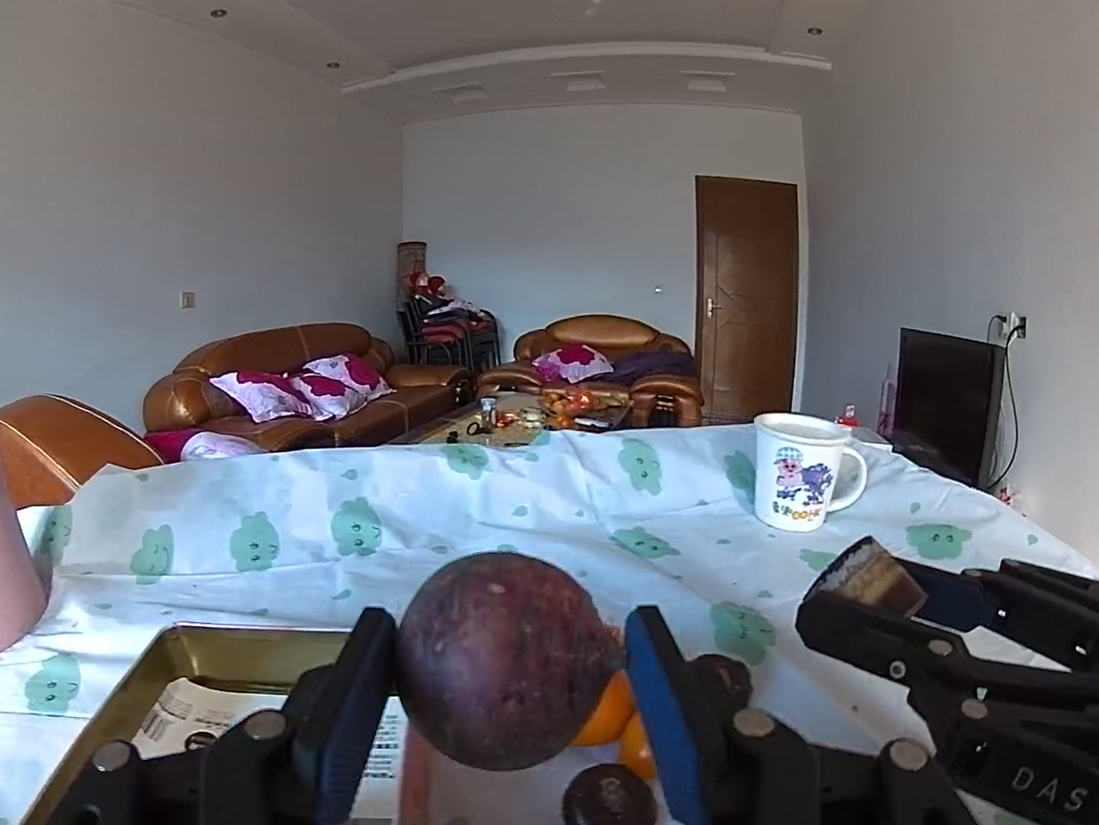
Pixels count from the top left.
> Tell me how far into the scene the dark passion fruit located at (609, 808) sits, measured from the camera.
7.2 in from the camera.
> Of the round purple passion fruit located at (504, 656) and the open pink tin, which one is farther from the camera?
It would be the open pink tin.
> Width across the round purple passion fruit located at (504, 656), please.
About 1.8 in, judging by the image.
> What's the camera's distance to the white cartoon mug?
Roughly 18.0 in.
